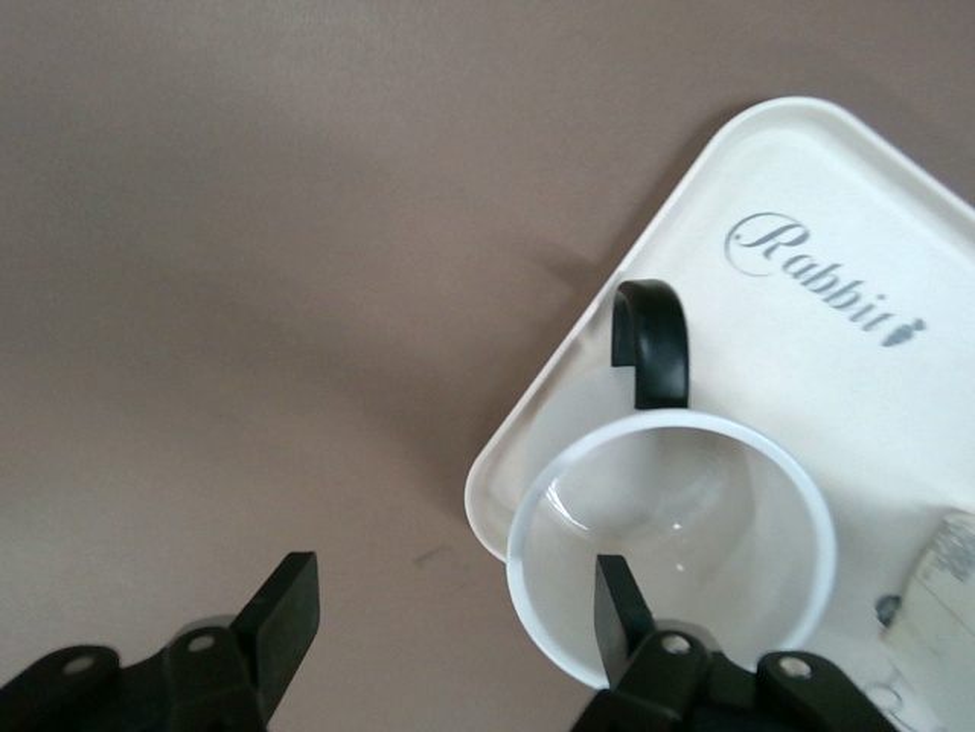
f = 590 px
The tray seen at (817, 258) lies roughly 187 millimeters from the fingertips.
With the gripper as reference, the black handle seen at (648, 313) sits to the right.
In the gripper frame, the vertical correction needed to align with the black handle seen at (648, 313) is 79 millimeters up.
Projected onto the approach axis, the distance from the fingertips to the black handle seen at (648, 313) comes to 17 millimeters.
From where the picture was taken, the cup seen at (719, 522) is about 242 millimeters away.
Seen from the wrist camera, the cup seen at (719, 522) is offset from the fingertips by 104 millimeters right.
